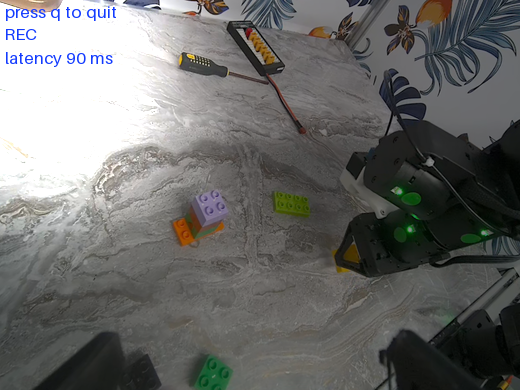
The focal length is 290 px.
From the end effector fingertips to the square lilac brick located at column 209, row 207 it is 26 cm.
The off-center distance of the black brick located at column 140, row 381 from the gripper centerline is 11 cm to the left.
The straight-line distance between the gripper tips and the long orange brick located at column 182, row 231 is 30 cm.
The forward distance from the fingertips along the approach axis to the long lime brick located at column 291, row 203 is 35 cm.
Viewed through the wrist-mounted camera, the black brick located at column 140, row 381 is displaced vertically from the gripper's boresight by 19 cm down.
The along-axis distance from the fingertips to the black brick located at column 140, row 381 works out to 11 cm.
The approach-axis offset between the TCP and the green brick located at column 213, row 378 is 12 cm.
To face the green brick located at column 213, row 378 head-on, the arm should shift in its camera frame down.
